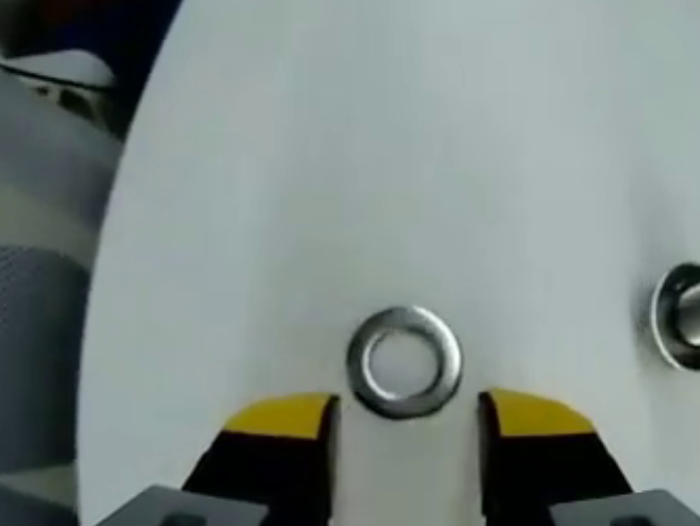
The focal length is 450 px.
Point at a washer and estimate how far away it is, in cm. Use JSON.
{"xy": [420, 321], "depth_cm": 13.8}
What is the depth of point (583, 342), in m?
0.13
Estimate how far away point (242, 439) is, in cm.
7.8
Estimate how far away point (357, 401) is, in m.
0.13
